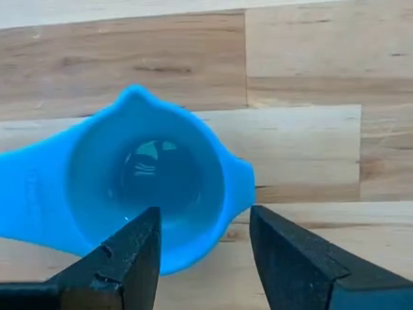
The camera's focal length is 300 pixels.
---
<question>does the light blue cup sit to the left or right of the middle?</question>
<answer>Left.</answer>
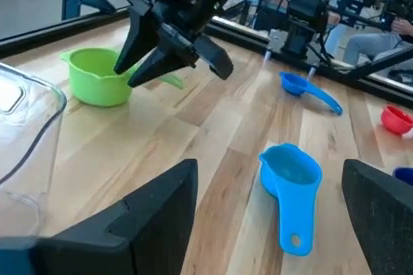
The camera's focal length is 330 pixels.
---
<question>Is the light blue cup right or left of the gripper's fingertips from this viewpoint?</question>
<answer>Right.</answer>
